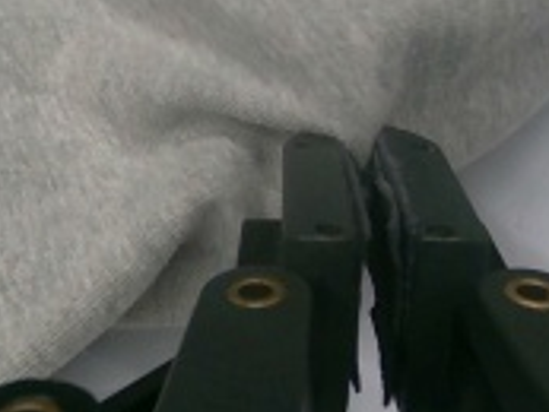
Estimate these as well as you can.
How much farther the cloth located at 23,55 is than the surface at 160,204 from the camera: 1 inch.
The 3D distance between the surface at 268,293 and the cloth located at 23,55 comes to 5 inches.
Comparing the surface at 268,293 and the surface at 534,251, the smaller distance from the camera belongs to the surface at 268,293.
The segment joining the surface at 160,204 and the surface at 274,118 has a length of 1 inch.
Between the surface at 274,118 and the surface at 506,410, the object deeper in the scene is the surface at 274,118.
From the viewpoint of this photo, the surface at 252,328 is 3 inches away.
